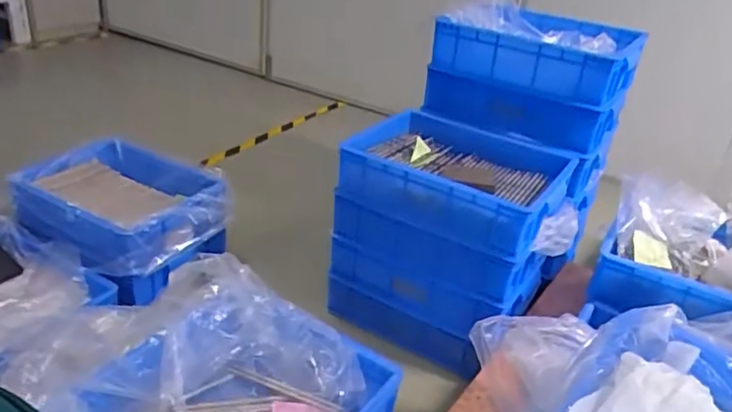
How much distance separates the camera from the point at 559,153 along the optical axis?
1.180 meters

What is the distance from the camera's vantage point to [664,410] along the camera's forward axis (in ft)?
2.009

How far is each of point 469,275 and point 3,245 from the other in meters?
1.050

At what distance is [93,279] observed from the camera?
1221mm

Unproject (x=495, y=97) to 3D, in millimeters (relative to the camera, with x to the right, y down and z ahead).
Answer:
(281, -235, 1285)

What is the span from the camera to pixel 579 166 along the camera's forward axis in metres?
1.160

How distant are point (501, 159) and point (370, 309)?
1.386 ft

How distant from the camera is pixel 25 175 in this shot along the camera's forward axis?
1.395 m

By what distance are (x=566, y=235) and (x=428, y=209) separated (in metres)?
0.273

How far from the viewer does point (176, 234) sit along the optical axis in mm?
1267

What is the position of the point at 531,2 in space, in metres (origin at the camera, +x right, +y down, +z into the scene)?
(0.475, -0.581, 1.697)

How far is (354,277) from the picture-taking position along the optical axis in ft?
4.162

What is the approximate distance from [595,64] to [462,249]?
0.415 metres

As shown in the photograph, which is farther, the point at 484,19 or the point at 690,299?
the point at 484,19

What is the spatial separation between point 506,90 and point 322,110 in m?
1.379

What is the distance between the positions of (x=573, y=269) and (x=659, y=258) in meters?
0.302

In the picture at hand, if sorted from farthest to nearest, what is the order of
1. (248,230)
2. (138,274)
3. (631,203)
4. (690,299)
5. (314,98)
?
(314,98)
(248,230)
(138,274)
(631,203)
(690,299)

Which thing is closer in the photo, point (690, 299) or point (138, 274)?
point (690, 299)

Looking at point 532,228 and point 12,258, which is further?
point 12,258

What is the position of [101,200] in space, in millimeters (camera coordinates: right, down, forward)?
(-610, -13, 1370)

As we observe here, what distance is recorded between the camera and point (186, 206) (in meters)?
1.331

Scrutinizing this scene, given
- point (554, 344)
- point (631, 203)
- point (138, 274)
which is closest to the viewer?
point (554, 344)

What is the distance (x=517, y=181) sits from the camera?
3.726 ft
